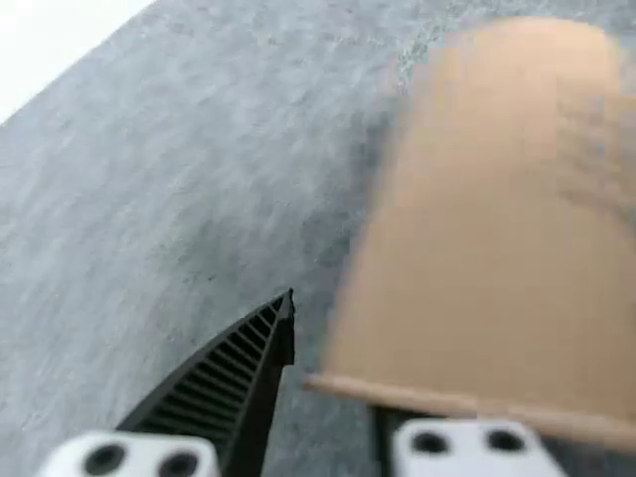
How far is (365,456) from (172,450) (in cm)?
7.6

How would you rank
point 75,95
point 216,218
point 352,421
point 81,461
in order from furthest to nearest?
point 75,95
point 216,218
point 352,421
point 81,461

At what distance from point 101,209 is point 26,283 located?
5.7cm

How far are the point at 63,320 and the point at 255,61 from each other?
0.14 m

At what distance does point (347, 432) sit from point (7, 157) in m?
0.24

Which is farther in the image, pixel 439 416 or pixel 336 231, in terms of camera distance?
pixel 336 231

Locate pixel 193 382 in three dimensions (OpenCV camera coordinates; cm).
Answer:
(-2.7, 3.1, 9.6)

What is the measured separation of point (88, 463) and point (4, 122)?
24.6 cm

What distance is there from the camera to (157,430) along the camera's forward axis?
0.08 metres

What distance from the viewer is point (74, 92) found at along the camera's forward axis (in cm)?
23.3

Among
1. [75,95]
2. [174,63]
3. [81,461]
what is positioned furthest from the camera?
[75,95]

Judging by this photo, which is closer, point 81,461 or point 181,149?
point 81,461

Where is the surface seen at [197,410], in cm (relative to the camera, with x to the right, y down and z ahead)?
(-2.4, 3.4, 8.9)

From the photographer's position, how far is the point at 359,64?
163mm

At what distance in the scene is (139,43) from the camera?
218 millimetres

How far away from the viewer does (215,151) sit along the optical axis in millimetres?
182

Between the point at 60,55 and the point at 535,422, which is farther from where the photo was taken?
the point at 60,55

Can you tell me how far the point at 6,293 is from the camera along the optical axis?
0.22 metres

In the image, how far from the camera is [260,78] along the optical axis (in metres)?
0.18

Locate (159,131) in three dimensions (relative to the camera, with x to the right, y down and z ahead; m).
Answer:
(-0.070, -0.047, 0.199)

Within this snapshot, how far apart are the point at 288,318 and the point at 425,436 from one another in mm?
54

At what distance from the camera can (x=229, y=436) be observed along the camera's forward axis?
83 mm

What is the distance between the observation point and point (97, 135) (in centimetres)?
21.8
